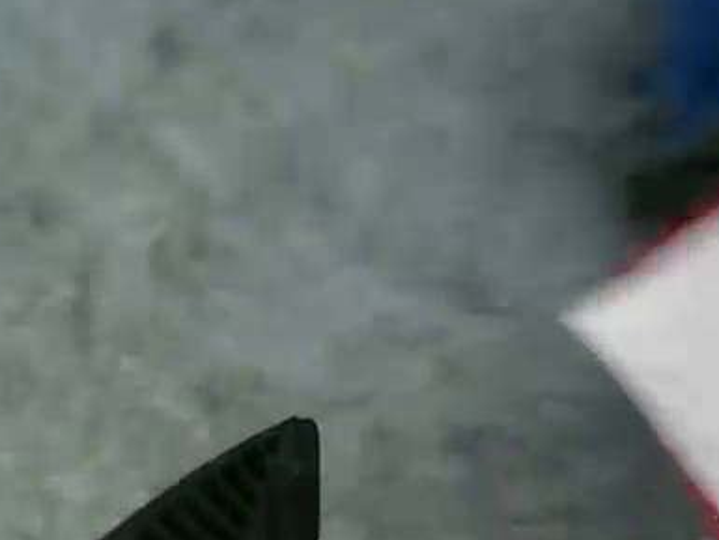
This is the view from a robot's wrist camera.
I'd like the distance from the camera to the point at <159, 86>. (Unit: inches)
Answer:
8.5
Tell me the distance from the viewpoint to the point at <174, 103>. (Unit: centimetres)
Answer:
21.7
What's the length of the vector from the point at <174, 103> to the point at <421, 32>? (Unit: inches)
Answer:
2.6
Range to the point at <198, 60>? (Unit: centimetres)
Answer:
21.5
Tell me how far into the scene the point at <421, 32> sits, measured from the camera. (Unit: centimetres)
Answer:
21.4
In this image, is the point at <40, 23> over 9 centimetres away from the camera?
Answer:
Yes
